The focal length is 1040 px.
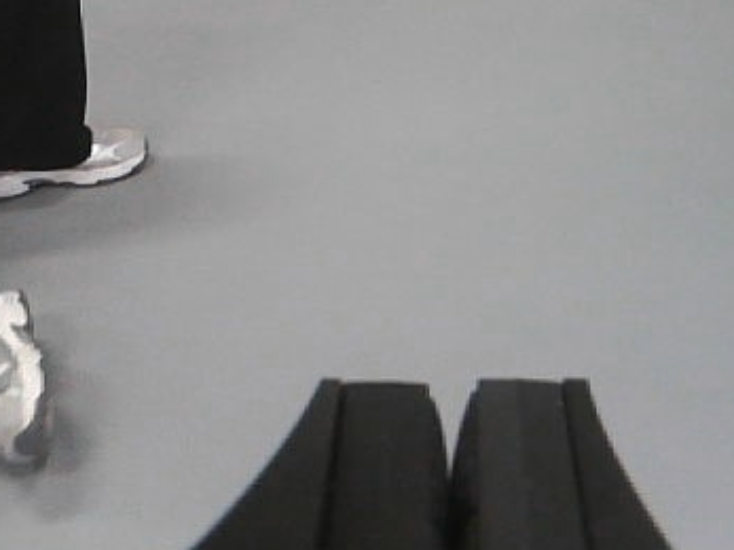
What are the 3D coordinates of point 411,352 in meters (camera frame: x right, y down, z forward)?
(0.057, 0.099, 1.358)

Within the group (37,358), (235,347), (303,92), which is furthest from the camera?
(303,92)

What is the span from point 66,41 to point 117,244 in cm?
30.7

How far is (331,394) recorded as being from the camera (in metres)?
0.159

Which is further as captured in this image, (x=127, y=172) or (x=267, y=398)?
(x=127, y=172)

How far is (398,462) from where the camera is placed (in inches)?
5.29

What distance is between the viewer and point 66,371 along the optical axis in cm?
140.1

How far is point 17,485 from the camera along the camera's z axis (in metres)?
1.267

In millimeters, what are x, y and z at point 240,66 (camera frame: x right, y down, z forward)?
(-241, -395, 1982)

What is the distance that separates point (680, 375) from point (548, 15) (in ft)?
3.216

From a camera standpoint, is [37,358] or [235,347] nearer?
[37,358]

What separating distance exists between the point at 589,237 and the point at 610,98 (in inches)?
15.25

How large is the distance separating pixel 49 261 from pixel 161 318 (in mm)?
235

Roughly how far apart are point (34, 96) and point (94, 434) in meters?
0.553

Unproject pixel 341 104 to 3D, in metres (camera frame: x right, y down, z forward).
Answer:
(-0.046, -0.300, 1.836)

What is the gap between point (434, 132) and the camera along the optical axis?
1.740 metres

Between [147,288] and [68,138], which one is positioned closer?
[147,288]

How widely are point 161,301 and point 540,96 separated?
2.450 feet

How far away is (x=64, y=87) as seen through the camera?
1600 mm

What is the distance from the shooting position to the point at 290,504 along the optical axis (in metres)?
0.117

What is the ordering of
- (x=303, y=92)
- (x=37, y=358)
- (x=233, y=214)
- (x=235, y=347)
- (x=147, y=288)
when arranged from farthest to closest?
(x=303, y=92) → (x=233, y=214) → (x=147, y=288) → (x=235, y=347) → (x=37, y=358)

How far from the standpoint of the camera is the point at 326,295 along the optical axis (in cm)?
146.0

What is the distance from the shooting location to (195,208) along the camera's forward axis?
5.408ft
